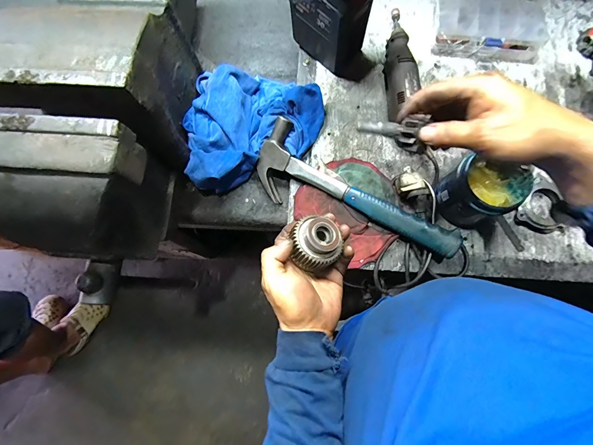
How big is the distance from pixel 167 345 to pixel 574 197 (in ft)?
4.680

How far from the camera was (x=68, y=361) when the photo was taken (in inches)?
50.15

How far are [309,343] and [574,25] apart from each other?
0.702m

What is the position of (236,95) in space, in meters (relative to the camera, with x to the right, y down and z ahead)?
(-0.092, -0.196, 0.482)

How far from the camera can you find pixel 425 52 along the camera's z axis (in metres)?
0.551

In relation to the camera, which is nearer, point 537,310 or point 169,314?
point 537,310

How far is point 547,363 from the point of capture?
221 mm

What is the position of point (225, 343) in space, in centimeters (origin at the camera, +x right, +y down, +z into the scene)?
(-29.5, 50.7, 130.6)

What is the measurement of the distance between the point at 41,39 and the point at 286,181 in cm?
35.5

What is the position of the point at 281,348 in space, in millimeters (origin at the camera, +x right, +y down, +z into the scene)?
(-16, 134, 332)

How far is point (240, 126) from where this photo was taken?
19.56 inches

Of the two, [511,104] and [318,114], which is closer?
[511,104]

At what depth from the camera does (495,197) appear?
448 millimetres

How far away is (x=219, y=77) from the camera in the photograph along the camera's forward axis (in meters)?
0.480

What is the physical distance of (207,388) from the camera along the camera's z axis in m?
1.282

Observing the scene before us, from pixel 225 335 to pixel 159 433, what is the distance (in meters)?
0.464

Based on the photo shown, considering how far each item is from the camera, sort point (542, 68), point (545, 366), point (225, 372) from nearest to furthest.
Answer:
point (545, 366), point (542, 68), point (225, 372)

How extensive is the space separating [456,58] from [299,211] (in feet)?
1.261

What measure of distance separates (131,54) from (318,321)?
32.4cm

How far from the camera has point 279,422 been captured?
0.312 m

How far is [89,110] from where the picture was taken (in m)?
0.390

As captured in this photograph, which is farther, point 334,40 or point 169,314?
point 169,314

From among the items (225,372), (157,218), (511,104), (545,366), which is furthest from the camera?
(225,372)
